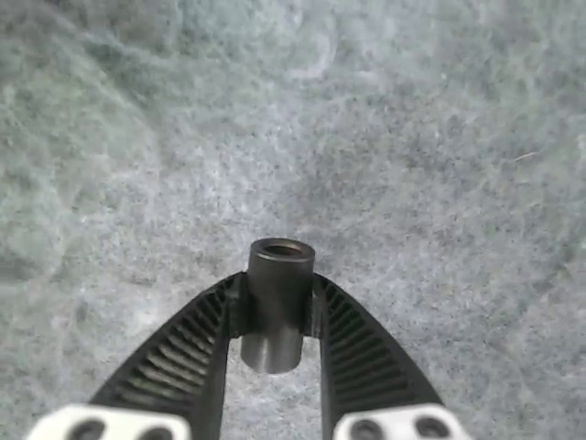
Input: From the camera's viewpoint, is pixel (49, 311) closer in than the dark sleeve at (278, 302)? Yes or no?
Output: No.
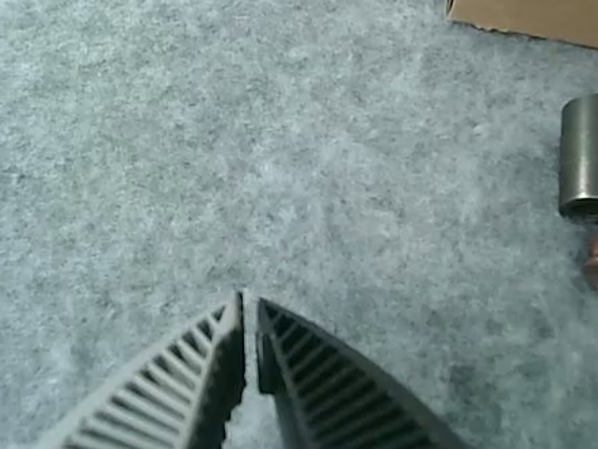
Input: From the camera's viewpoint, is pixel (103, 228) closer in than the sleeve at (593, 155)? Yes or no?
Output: No.
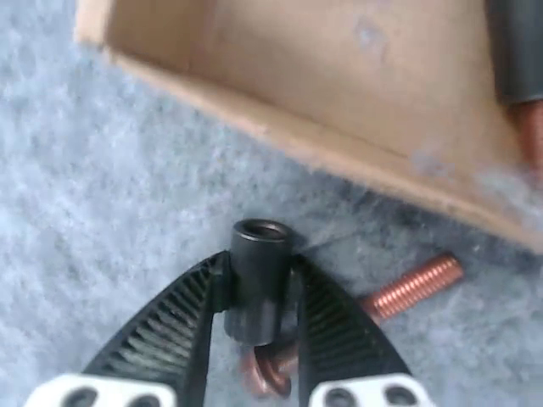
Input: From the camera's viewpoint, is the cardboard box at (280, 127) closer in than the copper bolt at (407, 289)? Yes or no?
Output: Yes.
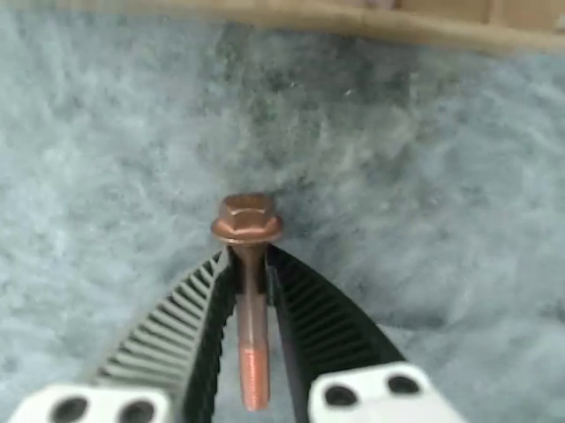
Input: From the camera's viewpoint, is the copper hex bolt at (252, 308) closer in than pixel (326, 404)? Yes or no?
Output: No.
